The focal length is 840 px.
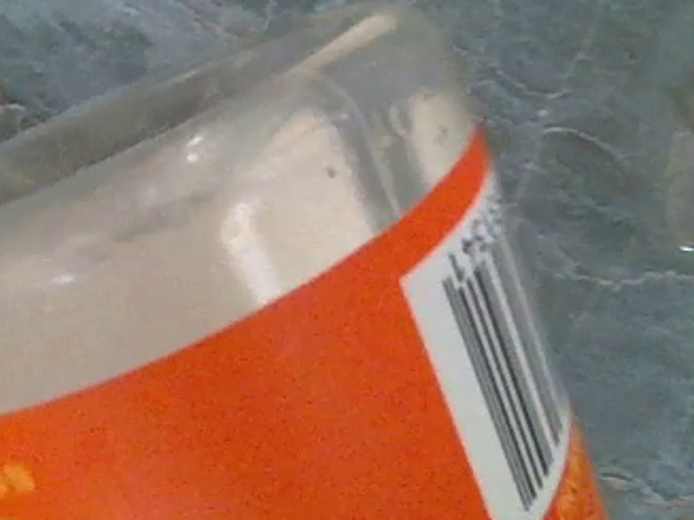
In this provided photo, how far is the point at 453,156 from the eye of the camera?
0.062m

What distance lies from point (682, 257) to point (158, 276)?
10.6 centimetres

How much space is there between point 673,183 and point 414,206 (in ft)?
0.287

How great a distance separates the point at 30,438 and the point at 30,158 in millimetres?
56

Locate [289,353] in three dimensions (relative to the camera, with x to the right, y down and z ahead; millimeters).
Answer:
(-4, 6, 52)

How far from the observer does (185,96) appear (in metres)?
0.101

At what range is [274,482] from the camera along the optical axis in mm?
53

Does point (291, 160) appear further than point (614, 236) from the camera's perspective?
No

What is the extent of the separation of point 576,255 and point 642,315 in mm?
16

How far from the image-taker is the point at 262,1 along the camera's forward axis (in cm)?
10.6

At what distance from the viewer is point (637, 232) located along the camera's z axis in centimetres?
13.2

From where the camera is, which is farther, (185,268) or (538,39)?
(538,39)

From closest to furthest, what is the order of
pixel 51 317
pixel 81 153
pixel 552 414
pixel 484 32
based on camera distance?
pixel 51 317 < pixel 552 414 < pixel 81 153 < pixel 484 32

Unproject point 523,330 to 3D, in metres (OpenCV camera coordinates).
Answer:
(0.013, 0.005, 0.066)

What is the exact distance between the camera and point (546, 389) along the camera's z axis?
2.72 inches

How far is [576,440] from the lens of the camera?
0.075 meters

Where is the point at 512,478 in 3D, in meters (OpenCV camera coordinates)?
(0.012, 0.016, 0.062)

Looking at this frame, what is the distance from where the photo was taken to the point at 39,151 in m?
0.097

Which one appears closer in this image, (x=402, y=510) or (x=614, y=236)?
(x=402, y=510)

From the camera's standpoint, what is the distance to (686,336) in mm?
139

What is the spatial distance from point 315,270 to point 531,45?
0.080m

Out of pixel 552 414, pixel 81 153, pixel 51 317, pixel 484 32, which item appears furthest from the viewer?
pixel 484 32

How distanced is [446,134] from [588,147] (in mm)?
71
